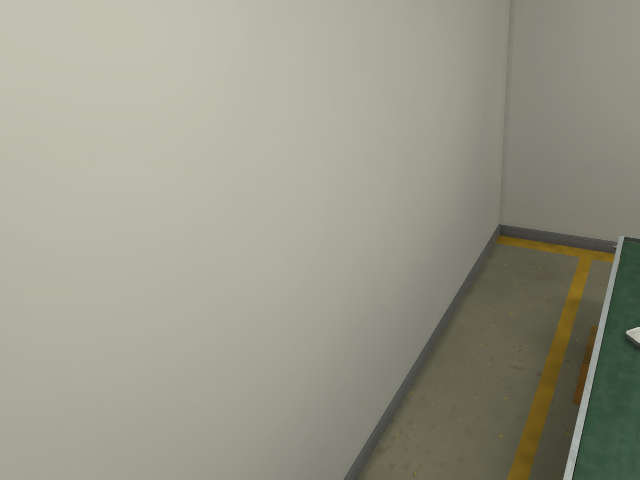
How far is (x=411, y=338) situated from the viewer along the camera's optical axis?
2.72 meters

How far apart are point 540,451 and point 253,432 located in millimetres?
1570

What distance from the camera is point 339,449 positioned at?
2173 mm

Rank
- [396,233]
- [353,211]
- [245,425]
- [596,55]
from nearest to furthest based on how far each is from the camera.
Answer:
[245,425] < [353,211] < [396,233] < [596,55]

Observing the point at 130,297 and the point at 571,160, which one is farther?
the point at 571,160

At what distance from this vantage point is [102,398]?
42.44 inches

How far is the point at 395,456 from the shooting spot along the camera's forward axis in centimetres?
244.3

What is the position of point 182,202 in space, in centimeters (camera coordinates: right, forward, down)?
(-33.8, 117.2, -9.2)

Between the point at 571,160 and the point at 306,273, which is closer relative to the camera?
the point at 306,273

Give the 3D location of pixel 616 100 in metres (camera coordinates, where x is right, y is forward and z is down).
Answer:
(1.952, 3.133, -0.918)

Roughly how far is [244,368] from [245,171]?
0.61 m

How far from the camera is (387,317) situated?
7.788 ft

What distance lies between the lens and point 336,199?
177.3cm

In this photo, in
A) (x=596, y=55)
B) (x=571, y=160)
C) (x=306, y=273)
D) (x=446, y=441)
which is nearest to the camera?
(x=306, y=273)

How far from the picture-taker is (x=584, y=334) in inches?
116.86

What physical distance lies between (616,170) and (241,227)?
307.0 centimetres

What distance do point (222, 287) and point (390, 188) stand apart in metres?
1.06

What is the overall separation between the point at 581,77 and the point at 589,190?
0.83m

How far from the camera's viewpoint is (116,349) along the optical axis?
1.09m

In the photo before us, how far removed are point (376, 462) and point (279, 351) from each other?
3.856ft

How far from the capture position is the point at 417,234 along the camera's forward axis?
2518 millimetres

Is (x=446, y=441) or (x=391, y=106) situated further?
(x=446, y=441)

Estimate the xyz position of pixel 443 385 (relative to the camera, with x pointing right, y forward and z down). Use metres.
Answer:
(0.723, 2.787, 0.852)
